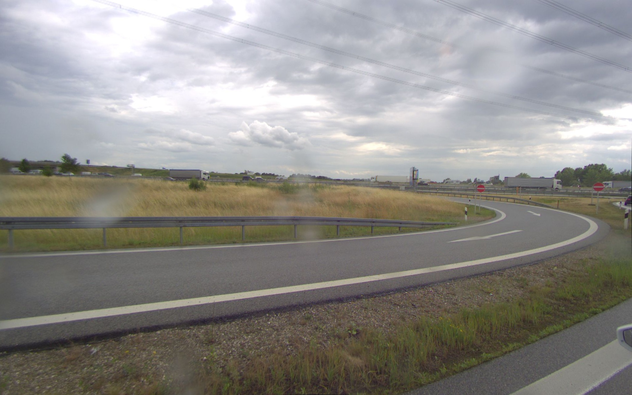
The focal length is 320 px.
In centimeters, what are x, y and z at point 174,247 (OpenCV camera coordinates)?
(-390, 124, 882)

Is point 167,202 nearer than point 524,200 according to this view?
Yes

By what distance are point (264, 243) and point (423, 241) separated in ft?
16.9

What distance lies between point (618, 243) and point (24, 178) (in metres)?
50.4

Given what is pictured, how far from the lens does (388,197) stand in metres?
31.7

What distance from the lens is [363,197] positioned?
32.0 meters

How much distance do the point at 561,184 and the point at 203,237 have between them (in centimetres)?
3310

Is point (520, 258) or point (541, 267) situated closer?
point (541, 267)

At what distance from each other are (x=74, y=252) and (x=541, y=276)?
10131mm

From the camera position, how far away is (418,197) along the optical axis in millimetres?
35669

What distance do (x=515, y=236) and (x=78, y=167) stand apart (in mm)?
92392

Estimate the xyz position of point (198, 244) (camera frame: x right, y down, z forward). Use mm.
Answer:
(-3646, 1294, 9843)

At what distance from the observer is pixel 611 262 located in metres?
7.41

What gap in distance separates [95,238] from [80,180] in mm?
33260

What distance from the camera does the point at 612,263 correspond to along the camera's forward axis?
289 inches

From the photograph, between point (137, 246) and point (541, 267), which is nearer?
point (541, 267)

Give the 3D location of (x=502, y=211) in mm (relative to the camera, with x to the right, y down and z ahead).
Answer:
(16677, 1007, 29381)

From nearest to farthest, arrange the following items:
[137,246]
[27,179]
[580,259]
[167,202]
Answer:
[580,259], [137,246], [167,202], [27,179]

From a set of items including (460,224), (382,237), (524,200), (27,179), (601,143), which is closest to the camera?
(382,237)

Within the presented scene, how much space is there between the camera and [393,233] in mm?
13032

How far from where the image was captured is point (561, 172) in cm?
3034

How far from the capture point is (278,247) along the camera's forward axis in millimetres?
8994

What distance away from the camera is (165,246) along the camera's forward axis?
9.02 metres
